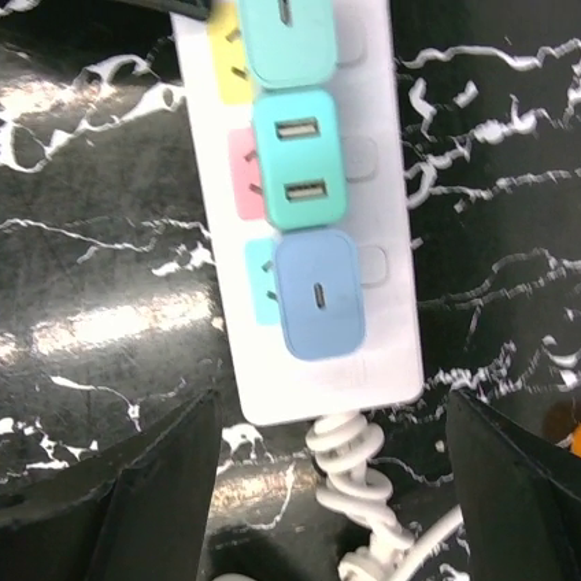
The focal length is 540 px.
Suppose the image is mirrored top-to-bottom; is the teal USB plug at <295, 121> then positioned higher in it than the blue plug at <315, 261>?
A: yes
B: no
B

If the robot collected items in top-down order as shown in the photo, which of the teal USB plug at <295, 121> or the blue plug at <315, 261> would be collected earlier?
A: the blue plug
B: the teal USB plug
B

